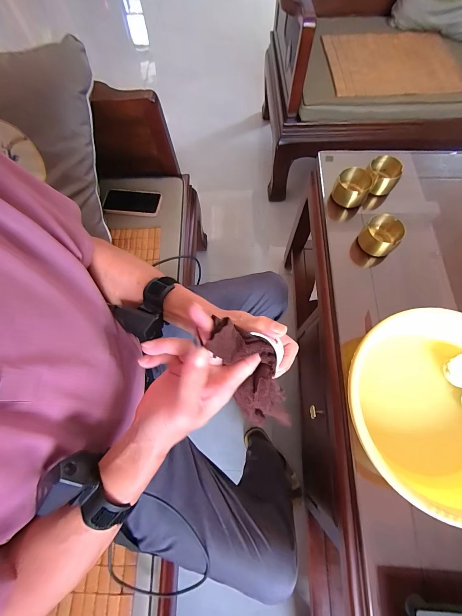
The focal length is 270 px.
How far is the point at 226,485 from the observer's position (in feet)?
1.63

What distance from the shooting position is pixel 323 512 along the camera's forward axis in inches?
23.76

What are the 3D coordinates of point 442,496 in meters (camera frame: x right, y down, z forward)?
(0.318, 0.283, 0.400)

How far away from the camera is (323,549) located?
0.70m

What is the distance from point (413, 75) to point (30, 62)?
1.13 meters

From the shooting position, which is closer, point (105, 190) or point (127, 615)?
point (127, 615)

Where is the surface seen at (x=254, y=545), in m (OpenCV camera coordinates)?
(0.038, 0.384, 0.432)

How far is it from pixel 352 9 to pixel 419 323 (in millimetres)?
1387

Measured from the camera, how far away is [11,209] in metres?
0.24

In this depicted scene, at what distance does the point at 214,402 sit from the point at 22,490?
0.21 m

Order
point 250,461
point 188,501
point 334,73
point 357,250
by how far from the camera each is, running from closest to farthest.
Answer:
point 188,501 < point 357,250 < point 250,461 < point 334,73

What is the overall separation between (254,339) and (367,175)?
0.53 meters

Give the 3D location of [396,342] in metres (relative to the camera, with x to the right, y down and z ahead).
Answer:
(0.318, 0.067, 0.512)

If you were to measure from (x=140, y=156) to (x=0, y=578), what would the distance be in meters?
0.85

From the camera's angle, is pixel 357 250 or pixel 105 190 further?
pixel 105 190

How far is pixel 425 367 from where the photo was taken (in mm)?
487

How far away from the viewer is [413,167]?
0.64 metres

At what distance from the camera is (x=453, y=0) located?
2.864 ft

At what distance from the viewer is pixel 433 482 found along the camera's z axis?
0.42 meters

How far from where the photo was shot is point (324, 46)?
3.140 feet

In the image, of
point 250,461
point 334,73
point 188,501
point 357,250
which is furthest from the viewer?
point 334,73

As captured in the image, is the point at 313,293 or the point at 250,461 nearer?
the point at 250,461

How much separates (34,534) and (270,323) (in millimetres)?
328
